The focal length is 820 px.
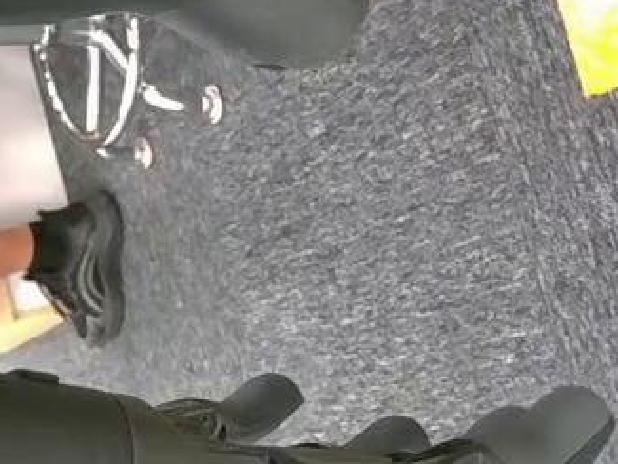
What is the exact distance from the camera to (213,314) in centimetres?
137.8

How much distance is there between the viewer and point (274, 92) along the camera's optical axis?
3.714 ft

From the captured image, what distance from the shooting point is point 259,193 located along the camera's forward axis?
47.58 inches

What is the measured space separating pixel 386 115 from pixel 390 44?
0.261 ft

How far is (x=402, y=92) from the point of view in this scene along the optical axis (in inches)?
36.93

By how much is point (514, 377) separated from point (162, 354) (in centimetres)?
86.9

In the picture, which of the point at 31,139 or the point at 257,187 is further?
the point at 31,139

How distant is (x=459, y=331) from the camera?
92.7 centimetres

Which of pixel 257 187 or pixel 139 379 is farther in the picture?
pixel 139 379

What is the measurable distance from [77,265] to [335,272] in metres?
0.615

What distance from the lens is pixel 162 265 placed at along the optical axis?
149.9 centimetres

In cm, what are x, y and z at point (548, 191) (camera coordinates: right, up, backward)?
(23.7, 4.0, -79.5)

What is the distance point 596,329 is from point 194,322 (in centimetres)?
82.5

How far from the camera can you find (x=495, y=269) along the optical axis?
2.844 feet

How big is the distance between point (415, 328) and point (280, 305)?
0.935 feet

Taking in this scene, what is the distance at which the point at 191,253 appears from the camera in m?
1.403

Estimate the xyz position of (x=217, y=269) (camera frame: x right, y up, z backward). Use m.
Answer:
(-0.144, -0.062, -1.340)

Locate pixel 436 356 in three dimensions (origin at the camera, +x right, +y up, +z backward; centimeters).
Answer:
(15.4, -15.0, -96.6)

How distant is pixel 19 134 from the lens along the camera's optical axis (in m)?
1.617

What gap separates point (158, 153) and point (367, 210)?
1.749 feet
